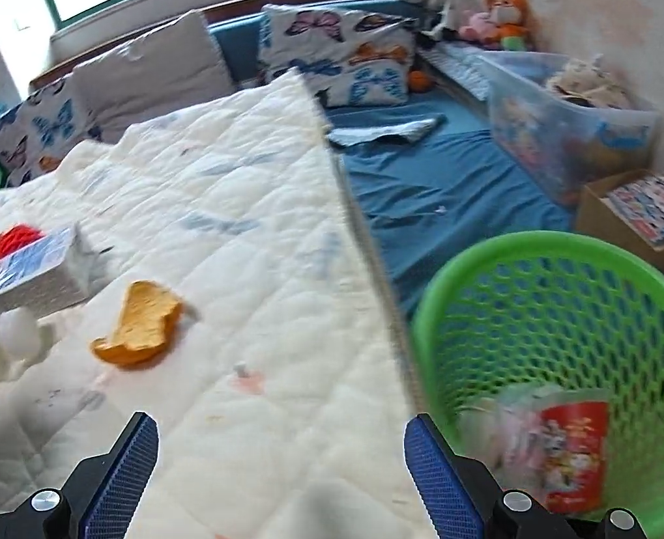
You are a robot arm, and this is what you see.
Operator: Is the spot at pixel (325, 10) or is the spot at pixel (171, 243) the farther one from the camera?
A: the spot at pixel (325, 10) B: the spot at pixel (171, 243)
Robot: A
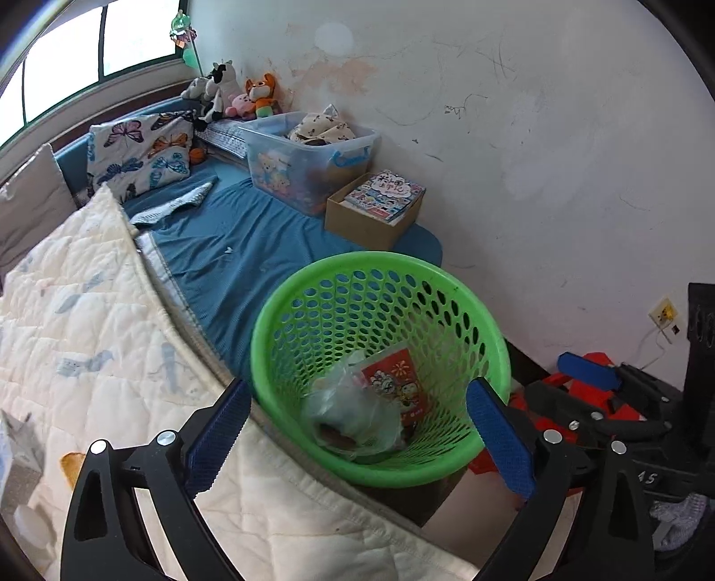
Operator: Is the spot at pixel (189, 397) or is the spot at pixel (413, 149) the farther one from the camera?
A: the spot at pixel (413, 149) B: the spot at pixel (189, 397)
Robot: A
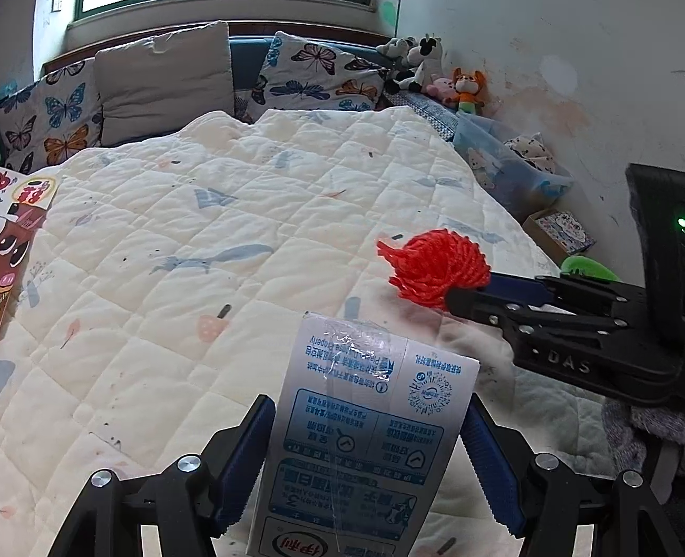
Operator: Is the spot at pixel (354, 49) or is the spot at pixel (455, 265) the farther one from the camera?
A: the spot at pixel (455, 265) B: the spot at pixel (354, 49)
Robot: B
